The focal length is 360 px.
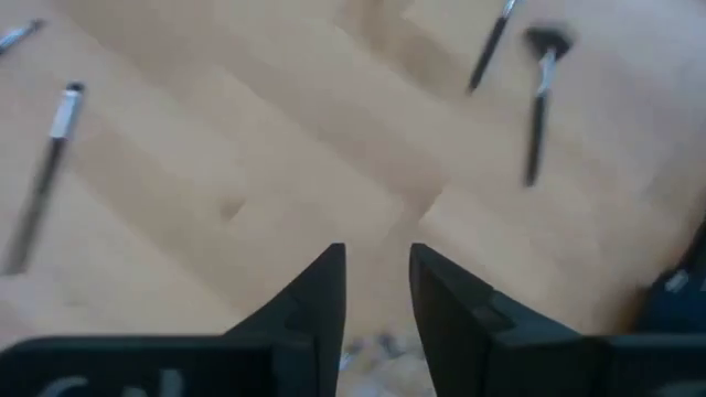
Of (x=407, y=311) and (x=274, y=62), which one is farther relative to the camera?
(x=274, y=62)

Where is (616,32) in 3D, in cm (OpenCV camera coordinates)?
(24.2, -15.2, 32.4)

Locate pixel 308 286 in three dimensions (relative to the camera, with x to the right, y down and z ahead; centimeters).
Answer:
(-0.9, 1.8, 7.3)

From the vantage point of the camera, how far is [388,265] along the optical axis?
27.1 cm

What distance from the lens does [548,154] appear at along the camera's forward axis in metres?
0.30

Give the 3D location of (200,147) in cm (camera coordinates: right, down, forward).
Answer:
(-11.9, -4.1, 28.3)

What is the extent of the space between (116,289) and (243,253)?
0.308 ft

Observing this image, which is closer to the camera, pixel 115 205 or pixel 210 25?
pixel 115 205

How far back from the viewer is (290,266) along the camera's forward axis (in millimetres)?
268

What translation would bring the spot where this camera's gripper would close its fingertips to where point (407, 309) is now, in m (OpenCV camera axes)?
(0.031, 0.063, 0.156)

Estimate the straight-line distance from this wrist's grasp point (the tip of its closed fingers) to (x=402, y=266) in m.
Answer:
0.17

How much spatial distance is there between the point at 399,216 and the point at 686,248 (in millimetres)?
232

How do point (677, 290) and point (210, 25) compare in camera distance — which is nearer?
point (677, 290)

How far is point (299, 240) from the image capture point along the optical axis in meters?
0.27

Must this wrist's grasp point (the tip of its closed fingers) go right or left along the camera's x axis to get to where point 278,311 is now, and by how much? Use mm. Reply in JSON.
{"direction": "left", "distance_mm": 23}

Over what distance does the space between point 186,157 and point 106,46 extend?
122 mm

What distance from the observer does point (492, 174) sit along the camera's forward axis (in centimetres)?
29.1

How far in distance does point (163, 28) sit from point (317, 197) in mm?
198

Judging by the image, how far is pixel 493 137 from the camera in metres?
0.30

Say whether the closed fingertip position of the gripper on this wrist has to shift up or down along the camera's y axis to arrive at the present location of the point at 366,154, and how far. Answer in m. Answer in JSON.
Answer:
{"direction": "up", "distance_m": 0.054}

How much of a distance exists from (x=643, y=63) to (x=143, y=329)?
0.47 meters

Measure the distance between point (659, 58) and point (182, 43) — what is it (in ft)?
1.38

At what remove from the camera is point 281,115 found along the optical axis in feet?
0.96

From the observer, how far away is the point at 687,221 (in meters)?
0.29

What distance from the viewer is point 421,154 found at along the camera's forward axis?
29.1cm
